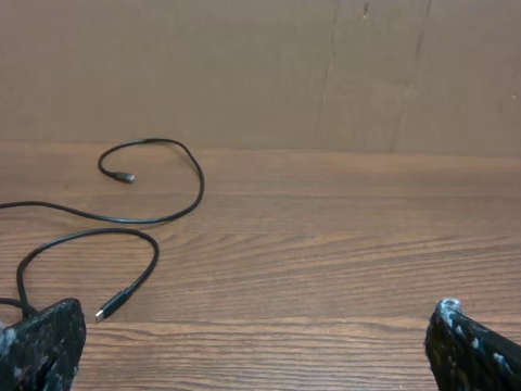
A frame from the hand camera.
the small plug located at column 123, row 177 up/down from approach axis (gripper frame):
Down by 12.1 cm
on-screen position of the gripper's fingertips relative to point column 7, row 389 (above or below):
Above
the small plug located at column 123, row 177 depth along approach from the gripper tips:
38.2 cm
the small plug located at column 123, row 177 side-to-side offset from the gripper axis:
Left by 19.2 cm
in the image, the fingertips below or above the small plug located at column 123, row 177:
Below
